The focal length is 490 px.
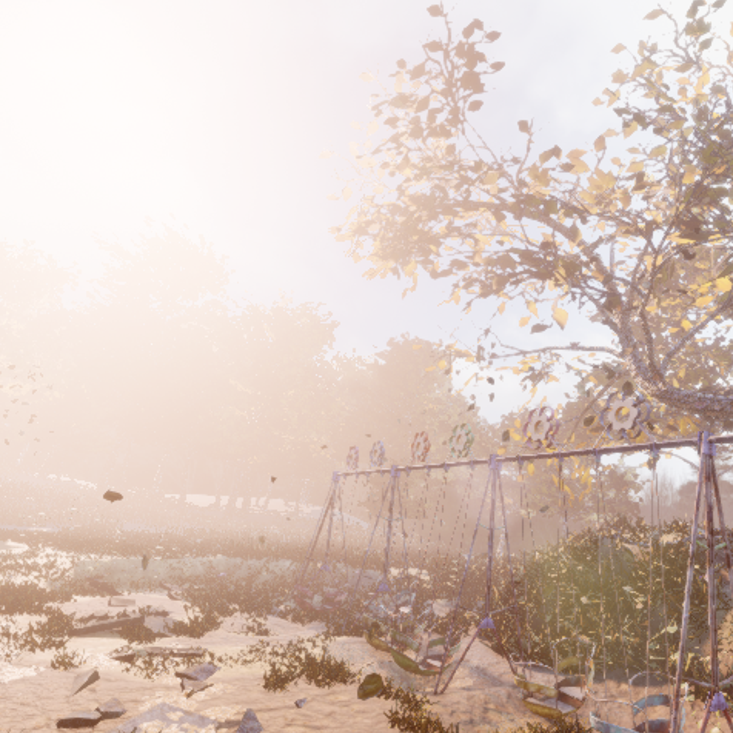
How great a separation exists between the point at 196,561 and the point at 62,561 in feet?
21.6

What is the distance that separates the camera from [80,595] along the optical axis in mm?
20377

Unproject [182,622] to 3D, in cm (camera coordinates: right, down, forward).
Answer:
(-576, 820, 1542)

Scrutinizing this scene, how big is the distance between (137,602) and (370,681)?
16.6 metres

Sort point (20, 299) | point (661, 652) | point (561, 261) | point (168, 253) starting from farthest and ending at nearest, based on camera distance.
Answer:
1. point (168, 253)
2. point (20, 299)
3. point (561, 261)
4. point (661, 652)

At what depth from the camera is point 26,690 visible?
10.2 meters

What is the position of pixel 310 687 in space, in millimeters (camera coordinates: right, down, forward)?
(-1328, 7804, 11335)

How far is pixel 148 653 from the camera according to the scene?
13.0 meters

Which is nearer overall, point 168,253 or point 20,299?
point 20,299

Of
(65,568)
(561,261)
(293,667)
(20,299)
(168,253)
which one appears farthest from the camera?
(168,253)

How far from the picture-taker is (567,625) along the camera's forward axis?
15.6 m

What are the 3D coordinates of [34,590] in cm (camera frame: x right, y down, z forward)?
(-1267, 876, 1942)

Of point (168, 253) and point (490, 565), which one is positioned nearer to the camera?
point (490, 565)

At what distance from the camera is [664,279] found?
78.4ft

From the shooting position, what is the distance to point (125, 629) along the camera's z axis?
14428 millimetres

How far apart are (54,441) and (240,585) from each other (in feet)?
186

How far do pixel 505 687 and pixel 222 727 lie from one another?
753cm

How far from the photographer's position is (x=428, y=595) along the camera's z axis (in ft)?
79.0

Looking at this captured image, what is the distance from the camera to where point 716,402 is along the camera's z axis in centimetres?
1924

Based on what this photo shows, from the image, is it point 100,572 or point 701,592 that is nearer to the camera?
point 701,592

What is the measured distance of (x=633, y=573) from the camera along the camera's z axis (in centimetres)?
1561

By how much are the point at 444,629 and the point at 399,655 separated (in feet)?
22.8

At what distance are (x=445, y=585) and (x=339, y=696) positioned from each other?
18.1 m
